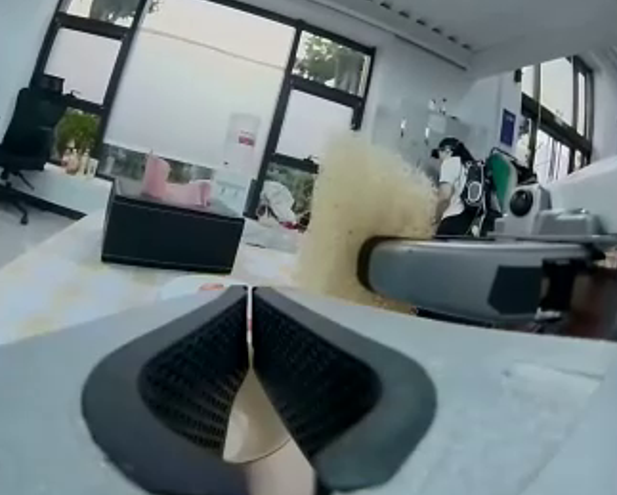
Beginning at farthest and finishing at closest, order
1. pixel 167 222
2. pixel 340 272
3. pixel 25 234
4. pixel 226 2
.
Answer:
1. pixel 226 2
2. pixel 25 234
3. pixel 167 222
4. pixel 340 272

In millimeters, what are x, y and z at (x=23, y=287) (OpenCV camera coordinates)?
(-281, 67, 223)

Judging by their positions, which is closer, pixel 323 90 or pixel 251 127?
pixel 251 127

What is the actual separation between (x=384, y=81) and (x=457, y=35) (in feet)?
3.571

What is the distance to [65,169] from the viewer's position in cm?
205.9

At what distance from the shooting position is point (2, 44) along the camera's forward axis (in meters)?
1.323

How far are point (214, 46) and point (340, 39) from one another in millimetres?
1440

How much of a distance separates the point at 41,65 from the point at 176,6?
5.201 feet

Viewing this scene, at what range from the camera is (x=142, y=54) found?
81.70 inches

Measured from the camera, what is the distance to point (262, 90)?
8.544 feet

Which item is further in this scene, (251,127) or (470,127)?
(470,127)

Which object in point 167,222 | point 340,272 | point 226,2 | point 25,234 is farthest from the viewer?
point 226,2

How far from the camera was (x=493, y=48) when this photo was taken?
2636 mm

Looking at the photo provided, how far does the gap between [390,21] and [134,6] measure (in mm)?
2772

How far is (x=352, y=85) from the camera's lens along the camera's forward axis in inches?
114.10

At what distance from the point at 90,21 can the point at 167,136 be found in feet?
4.965

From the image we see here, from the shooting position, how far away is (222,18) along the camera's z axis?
2.219m

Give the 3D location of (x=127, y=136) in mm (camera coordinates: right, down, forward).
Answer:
(-1770, -996, 2313)

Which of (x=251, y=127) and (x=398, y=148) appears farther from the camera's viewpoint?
(x=398, y=148)

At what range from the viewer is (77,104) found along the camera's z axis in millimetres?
2002

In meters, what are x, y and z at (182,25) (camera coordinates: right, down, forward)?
(-1.227, -2.171, 2.109)

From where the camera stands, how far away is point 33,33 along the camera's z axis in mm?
1429

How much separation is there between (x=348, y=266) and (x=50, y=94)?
3.000 metres
